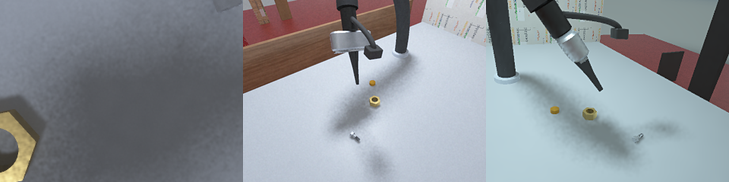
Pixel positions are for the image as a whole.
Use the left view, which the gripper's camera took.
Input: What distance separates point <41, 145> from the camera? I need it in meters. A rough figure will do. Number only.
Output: 0.25
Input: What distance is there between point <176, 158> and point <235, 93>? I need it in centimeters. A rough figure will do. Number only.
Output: 6
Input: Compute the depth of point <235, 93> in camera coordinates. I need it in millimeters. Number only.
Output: 260
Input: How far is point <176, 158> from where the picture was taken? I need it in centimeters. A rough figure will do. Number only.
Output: 26
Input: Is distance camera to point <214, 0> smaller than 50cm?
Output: Yep
